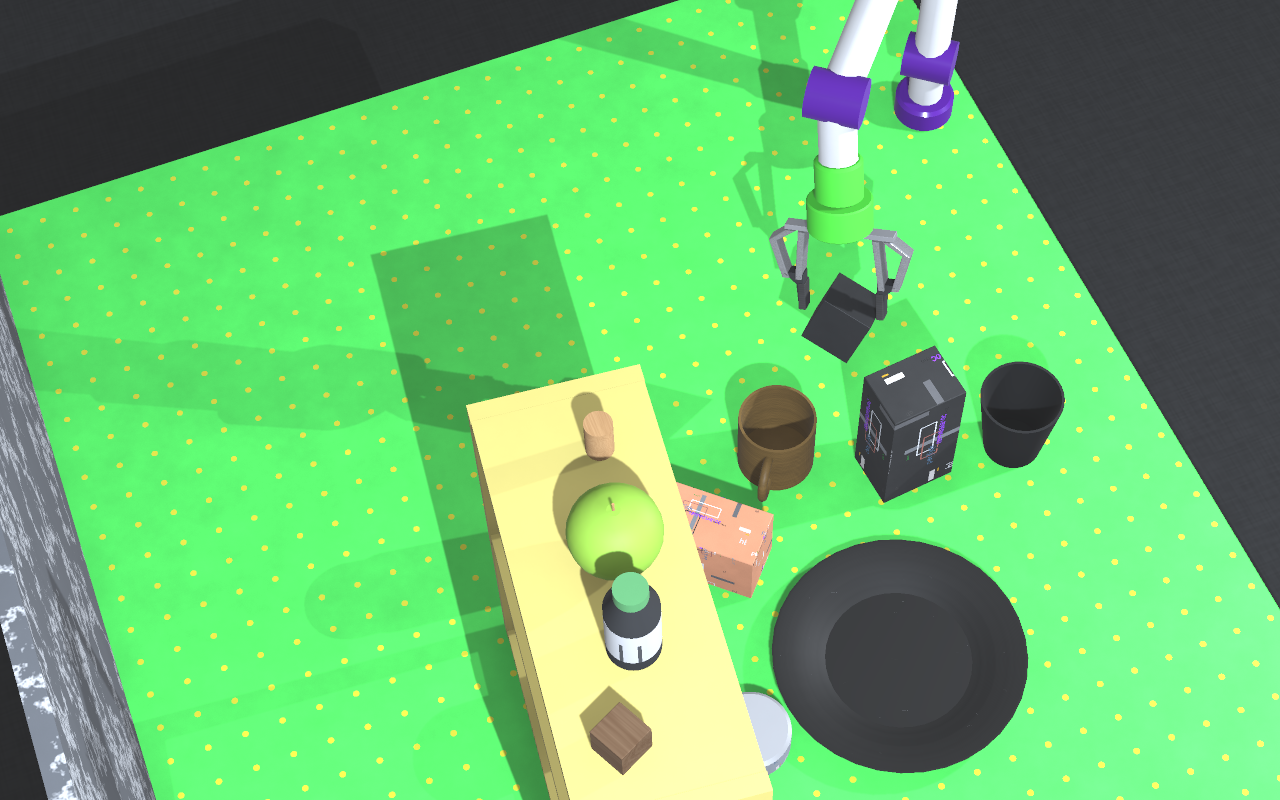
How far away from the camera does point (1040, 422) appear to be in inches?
97.96

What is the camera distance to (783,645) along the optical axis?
93.17 inches

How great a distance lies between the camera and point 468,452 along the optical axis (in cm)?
251.6

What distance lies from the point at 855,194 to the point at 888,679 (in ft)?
1.669

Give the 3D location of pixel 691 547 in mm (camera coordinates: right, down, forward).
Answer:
(44, 127, 1936)

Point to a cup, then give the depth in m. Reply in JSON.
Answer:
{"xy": [1019, 412], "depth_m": 2.505}

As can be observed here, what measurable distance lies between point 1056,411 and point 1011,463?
0.083 meters

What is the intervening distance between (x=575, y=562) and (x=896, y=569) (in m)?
0.589

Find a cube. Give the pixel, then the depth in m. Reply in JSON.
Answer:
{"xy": [621, 738], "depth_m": 1.809}

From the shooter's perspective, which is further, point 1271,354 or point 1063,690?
point 1271,354

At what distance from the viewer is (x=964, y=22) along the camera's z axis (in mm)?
3645

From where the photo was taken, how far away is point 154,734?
2350 mm

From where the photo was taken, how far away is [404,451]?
2.519 metres

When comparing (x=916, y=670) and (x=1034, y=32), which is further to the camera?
(x=1034, y=32)

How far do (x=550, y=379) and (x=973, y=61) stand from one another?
132.6cm

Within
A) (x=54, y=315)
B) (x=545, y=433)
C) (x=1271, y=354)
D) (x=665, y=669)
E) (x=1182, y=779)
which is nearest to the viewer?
(x=665, y=669)

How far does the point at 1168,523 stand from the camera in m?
2.449

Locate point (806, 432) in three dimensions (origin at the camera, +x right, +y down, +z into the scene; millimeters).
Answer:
(185, 36, 2495)

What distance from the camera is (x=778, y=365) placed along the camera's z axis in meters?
2.565
